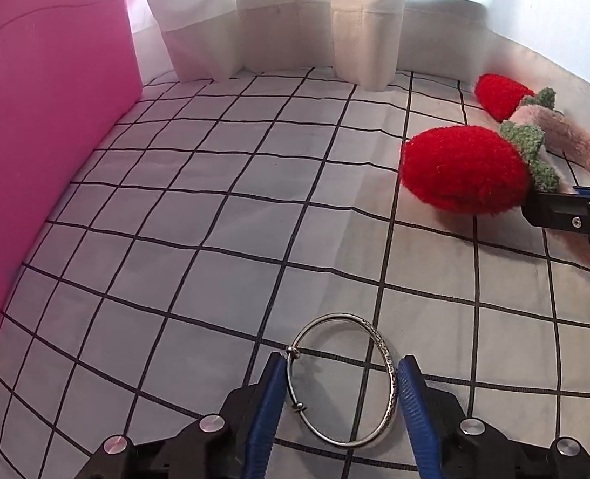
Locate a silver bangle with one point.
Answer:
[343,380]

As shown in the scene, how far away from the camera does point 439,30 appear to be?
23.8 cm

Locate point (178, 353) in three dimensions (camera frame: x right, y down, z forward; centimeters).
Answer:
(-5.4, 4.9, 13.8)

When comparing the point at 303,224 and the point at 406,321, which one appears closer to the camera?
the point at 406,321

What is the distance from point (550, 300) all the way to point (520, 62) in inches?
7.76

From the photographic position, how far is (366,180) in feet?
0.622

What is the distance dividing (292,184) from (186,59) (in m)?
0.208

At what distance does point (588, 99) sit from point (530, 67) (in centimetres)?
6.6

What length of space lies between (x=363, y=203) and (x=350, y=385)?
0.323ft

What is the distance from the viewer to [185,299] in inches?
6.07

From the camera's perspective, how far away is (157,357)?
13.7 centimetres

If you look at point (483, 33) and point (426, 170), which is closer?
point (426, 170)

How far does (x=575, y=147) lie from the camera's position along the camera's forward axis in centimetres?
19.7

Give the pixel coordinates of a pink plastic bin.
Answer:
(8, 135)

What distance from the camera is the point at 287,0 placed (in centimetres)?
23.7

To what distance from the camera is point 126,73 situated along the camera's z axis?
0.862 feet

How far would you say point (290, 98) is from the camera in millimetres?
256

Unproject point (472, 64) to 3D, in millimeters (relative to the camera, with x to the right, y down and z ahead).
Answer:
(158, -173, 250)

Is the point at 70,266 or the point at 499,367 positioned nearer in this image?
the point at 499,367

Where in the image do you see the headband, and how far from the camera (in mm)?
(586, 151), 192 mm
